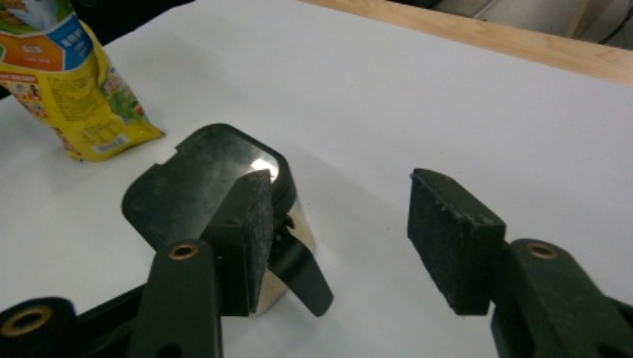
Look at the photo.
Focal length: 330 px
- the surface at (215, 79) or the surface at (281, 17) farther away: the surface at (281, 17)
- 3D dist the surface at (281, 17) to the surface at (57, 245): 15 inches
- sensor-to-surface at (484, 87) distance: 12 inches
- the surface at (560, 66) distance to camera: 12 inches
